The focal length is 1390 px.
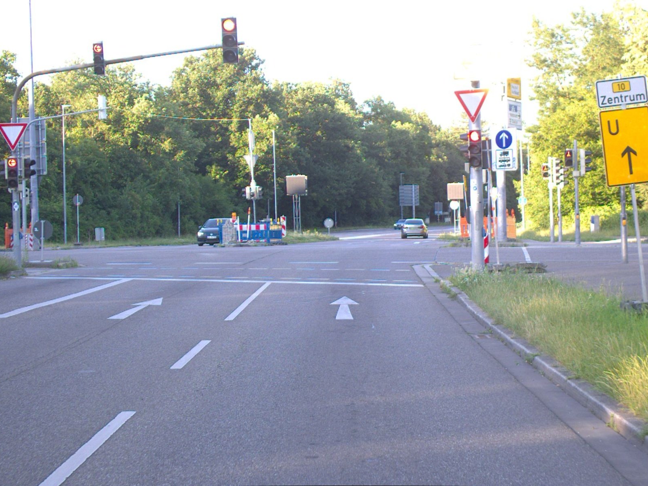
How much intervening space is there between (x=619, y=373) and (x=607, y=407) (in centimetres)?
46

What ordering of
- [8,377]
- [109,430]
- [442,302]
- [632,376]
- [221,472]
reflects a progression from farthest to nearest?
[442,302]
[8,377]
[632,376]
[109,430]
[221,472]

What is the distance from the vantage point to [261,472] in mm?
8110

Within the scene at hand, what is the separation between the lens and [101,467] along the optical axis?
27.4ft

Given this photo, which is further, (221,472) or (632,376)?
(632,376)

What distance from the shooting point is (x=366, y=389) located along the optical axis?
11897 mm

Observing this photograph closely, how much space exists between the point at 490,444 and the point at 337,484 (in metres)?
1.72

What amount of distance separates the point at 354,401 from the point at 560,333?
11.8 feet

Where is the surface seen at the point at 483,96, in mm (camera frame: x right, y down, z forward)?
(3450, -3147, 29995)

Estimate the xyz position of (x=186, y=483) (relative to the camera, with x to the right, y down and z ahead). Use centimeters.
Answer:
(-77, 134, 779)

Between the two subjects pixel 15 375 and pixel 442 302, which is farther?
pixel 442 302

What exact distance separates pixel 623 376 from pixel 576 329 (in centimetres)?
352

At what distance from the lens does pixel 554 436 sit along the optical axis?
31.0 ft

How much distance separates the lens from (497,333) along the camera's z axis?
57.5 ft

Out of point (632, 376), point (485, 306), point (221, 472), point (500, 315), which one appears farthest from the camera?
point (485, 306)

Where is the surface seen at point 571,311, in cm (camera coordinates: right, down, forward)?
(294, 80, 1642)

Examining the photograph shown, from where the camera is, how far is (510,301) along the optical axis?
19.4m

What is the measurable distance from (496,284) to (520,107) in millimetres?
34793

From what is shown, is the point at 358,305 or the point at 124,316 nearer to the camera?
the point at 124,316

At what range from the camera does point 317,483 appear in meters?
7.78

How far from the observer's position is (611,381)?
10978mm

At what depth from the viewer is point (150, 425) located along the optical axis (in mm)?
9945

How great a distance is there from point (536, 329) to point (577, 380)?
4039mm
